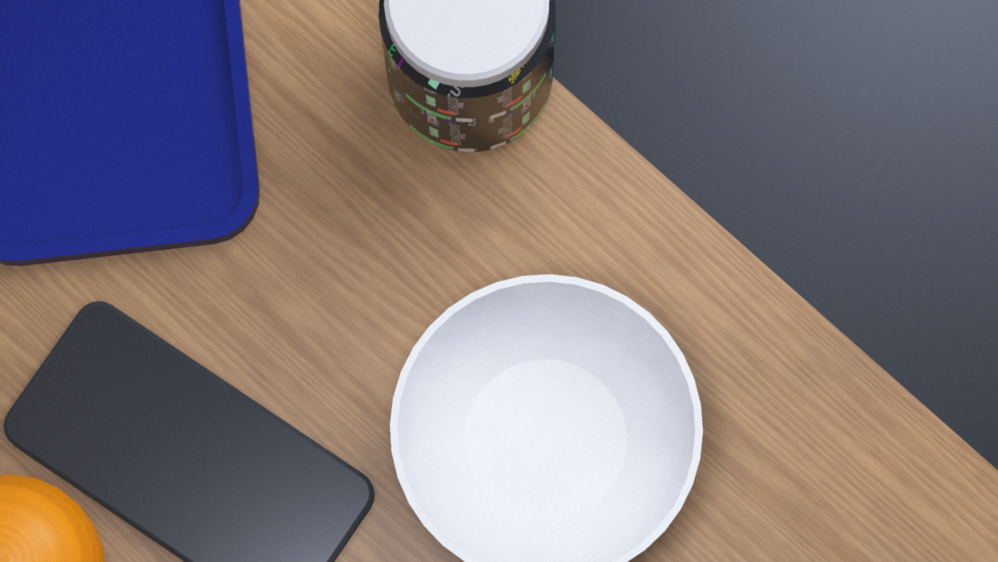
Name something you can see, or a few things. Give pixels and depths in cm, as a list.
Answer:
- phone (182, 449): 146.7 cm

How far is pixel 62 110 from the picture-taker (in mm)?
1499

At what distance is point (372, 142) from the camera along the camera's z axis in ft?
4.92

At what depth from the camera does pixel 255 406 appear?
1.47 meters

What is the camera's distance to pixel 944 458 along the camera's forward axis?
1.47 m

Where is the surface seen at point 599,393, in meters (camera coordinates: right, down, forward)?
(0.042, 0.046, 1.475)

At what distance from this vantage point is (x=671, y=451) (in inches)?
57.22

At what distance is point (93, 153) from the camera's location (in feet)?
4.91

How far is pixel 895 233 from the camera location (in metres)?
1.49

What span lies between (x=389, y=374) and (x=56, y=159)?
167mm

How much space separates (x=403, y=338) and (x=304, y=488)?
76 mm

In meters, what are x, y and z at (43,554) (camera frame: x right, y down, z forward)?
(-0.179, 0.107, 1.399)

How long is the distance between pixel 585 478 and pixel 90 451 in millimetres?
204

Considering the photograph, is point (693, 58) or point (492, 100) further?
point (693, 58)

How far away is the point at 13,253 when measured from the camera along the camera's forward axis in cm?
147.9

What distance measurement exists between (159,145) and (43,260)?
0.224ft
